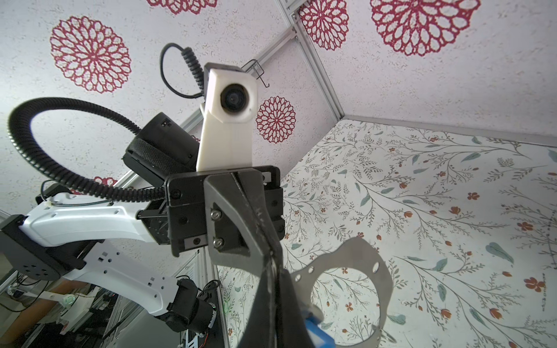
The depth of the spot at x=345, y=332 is 13.3 inches.
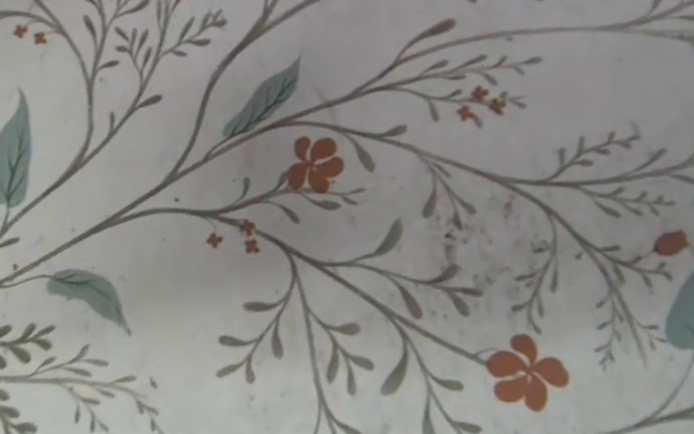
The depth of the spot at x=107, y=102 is 6.5 inches.
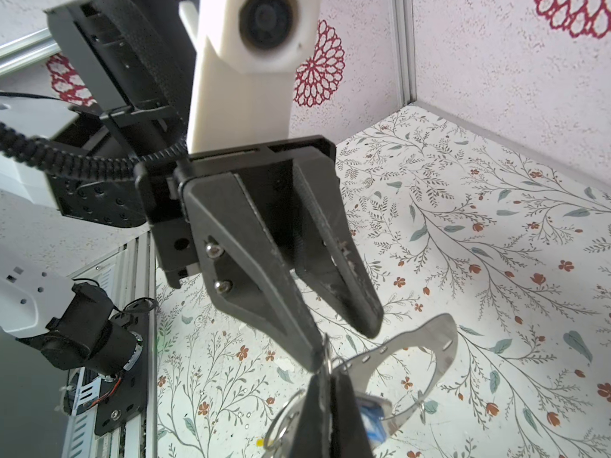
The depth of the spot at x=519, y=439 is 10.4 inches.
